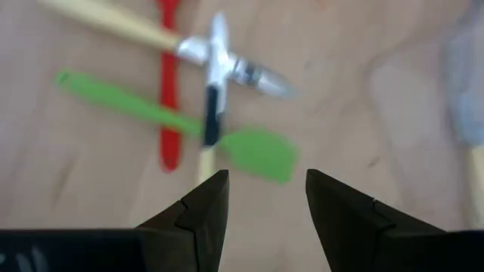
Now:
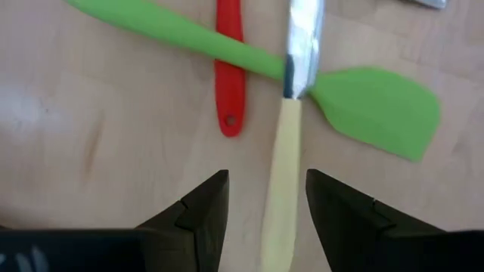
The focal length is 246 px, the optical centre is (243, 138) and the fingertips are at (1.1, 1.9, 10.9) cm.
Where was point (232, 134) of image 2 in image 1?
[169, 171]
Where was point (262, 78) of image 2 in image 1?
[190, 135]
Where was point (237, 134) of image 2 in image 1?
[173, 171]
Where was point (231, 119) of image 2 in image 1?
[169, 162]
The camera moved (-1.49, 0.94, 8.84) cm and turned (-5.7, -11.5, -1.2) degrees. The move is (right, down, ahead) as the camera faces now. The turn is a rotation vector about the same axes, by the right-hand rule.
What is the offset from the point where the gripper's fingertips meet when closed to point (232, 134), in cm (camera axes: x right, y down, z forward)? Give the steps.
In image 1: (169, 171)
Lens distortion: small
Corrected for the turn = (169, 171) rotated by (5.7, 11.5, 1.2) degrees = (220, 144)
Parallax in x = 220 − 232 = -12 px
Pixels from centre = 220 − 243 = -23 px
Depth = (focal length × move right − pixels from centre × move ahead) ÷ parallax = (246 × (-1.49) − (-23) × 8.84) ÷ (-12) = (-366.54 − (-203.32)) ÷ (-12) = -163.22 ÷ (-12) = 13.6 cm
Right of the camera = (x − centre x) × depth ÷ focal length = (232 − 243) × 13.6 ÷ 246 = -0.6 cm
Down from the camera = (y − centre y) × depth ÷ focal length = (134 − 138) × 13.6 ÷ 246 = -0.2 cm
From the fingertips = (right, down, depth) − fingertips = (-0.6, -0.2, 13.6) − (1.1, 1.9, 10.9) = (-1.7, -2.1, 2.7) cm
Between the fingers? no
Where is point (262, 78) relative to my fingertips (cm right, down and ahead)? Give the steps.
In image 1: (190, 135)
Lens distortion: small
Corrected for the turn = (190, 135) rotated by (5.7, 11.5, 1.2) degrees = (240, 110)
Parallax in y = 110 − 78 = 32 px
Pixels from centre = 110 − 138 = -28 px
Depth = (focal length × move down − pixels from centre × move ahead) ÷ parallax = (246 × 0.94 − (-28) × 8.84) ÷ 32 = (231.24 − (-247.52)) ÷ 32 = 478.76 ÷ 32 = 15.0 cm
Right of the camera = (x − centre x) × depth ÷ focal length = (262 − 243) × 15.0 ÷ 246 = 1.2 cm
Down from the camera = (y − centre y) × depth ÷ focal length = (78 − 138) × 15.0 ÷ 246 = -3.7 cm
From the fingertips = (right, down, depth) − fingertips = (1.2, -3.7, 15.0) − (1.1, 1.9, 10.9) = (0.1, -5.6, 4.1) cm
Between the fingers? no
